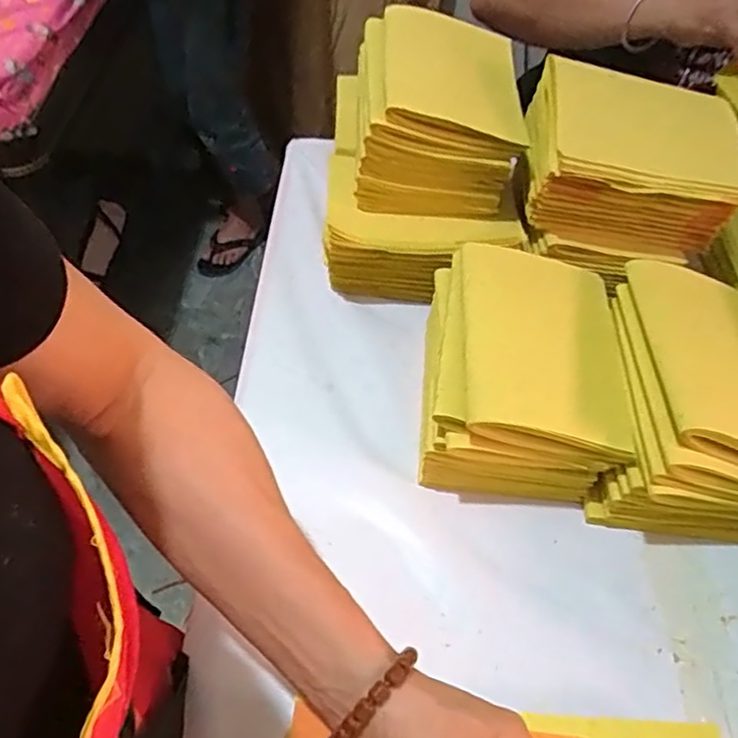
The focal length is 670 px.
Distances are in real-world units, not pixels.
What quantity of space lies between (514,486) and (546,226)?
0.23 meters

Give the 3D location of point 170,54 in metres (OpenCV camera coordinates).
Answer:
(-0.475, -0.752, 1.626)

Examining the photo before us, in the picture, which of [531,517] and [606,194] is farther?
[606,194]

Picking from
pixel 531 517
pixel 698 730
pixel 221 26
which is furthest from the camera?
pixel 221 26

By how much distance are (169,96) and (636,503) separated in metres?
1.66

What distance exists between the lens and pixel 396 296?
0.60 m

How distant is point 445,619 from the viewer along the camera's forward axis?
41.9 centimetres

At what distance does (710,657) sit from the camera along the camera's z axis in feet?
1.34

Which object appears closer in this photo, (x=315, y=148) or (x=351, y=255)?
(x=351, y=255)

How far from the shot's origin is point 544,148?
500mm

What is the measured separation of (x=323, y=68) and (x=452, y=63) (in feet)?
4.52

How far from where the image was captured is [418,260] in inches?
21.66

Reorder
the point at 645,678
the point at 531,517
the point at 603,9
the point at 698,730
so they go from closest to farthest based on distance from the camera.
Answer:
the point at 698,730
the point at 645,678
the point at 531,517
the point at 603,9

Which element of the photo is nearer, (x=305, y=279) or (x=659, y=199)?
(x=659, y=199)

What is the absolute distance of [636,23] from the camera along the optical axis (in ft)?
2.32

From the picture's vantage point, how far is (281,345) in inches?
22.05

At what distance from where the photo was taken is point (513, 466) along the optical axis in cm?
44.2

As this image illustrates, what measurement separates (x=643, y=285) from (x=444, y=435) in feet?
0.72

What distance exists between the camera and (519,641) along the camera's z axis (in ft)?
1.35

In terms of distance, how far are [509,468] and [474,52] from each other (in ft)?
1.26

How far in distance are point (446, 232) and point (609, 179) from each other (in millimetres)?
143

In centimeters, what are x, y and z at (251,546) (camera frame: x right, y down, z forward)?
(-5.6, 8.4, 31.4)

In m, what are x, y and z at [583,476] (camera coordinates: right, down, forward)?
(0.145, 0.073, 0.447)
